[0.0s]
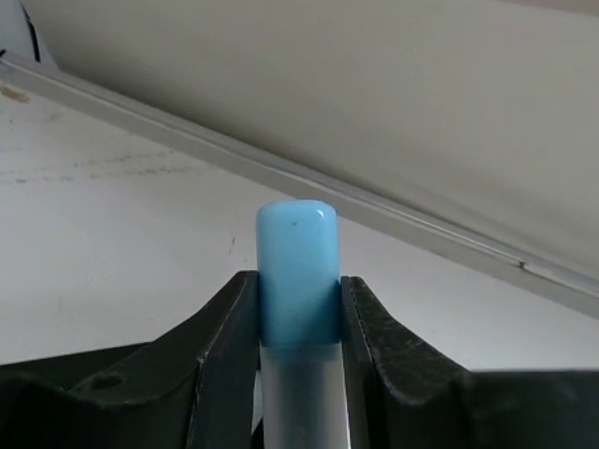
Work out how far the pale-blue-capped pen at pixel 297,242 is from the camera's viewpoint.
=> 142mm from the camera.
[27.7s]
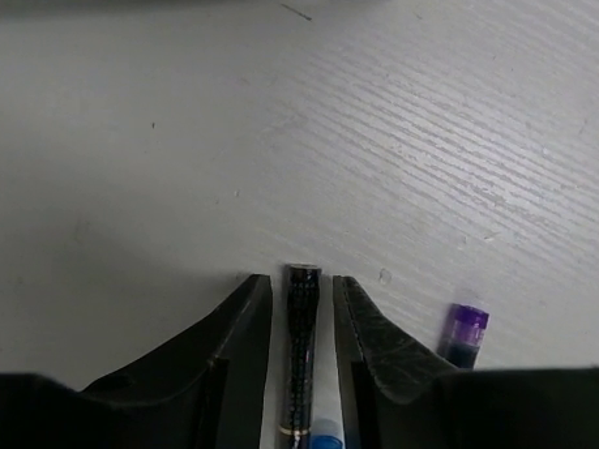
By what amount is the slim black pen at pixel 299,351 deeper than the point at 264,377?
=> Roughly 22mm.
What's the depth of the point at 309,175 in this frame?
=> I'd say 152mm.
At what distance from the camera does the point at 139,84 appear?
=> Close to 147mm.
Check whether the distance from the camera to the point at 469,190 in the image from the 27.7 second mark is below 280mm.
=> yes
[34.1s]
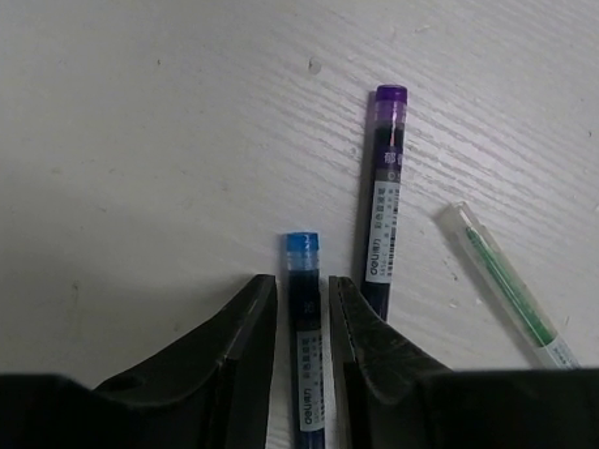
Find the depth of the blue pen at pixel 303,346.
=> Roughly 150mm.
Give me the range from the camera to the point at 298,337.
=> Approximately 150mm.
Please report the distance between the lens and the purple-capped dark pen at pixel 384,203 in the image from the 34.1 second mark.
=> I'd estimate 149mm.
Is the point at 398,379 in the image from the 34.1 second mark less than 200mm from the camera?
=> yes
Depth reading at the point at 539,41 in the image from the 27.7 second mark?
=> The depth is 156mm.
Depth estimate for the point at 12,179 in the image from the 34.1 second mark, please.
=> Estimated at 141mm.
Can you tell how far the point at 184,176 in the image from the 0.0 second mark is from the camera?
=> The depth is 445mm.
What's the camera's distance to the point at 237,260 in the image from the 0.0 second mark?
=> Close to 410mm.
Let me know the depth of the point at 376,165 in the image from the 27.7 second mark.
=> 153mm from the camera.
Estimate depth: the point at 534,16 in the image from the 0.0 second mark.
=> Roughly 295mm from the viewpoint.
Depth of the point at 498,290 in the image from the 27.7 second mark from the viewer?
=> It's about 159mm away.
